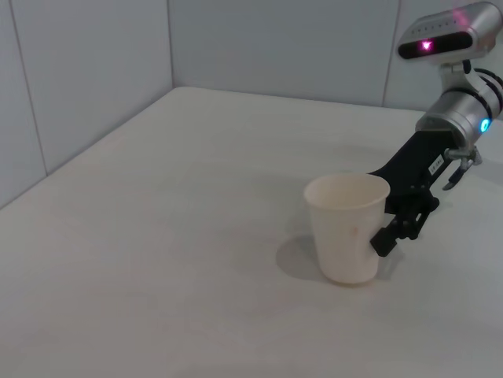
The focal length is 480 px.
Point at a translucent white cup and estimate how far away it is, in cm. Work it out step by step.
Pixel: (346, 202)
Edges: (346, 174), (346, 283)
Span in pixels = 283 − 174 = 109 px
True span ≈ 9.8 cm
Depth = focal length × true span / span in pixels = 480 × 9.8 / 109 = 43.2 cm
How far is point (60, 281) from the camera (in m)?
0.43
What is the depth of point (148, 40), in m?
0.80
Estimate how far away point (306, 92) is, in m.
0.87
